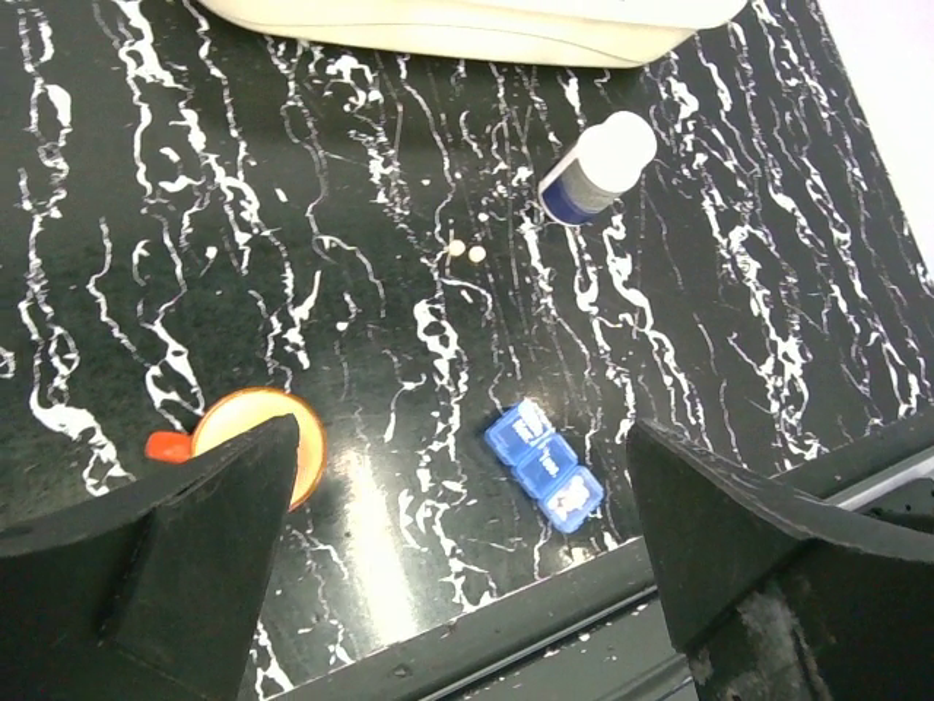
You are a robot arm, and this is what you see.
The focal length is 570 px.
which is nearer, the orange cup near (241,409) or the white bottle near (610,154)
The orange cup.
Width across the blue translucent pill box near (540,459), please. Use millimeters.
About 41 millimetres.
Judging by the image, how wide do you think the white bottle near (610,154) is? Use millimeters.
About 45 millimetres.
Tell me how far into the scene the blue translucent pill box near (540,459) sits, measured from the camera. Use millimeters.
About 369 millimetres.
